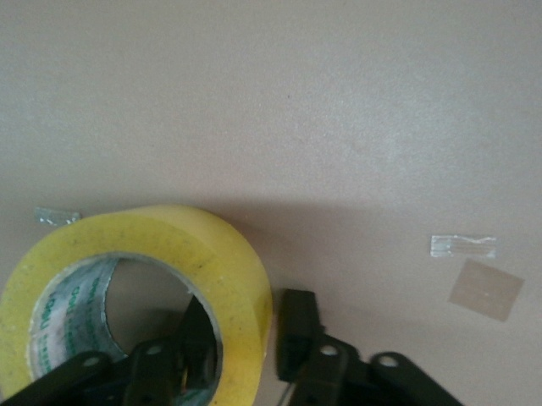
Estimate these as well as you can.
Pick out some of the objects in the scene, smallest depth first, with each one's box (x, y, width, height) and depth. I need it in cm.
1. clear tape piece: [430, 234, 66, 25], 15.8 cm
2. brown square patch: [449, 260, 75, 61], 15.8 cm
3. clear tape piece: [34, 206, 47, 21], 17.3 cm

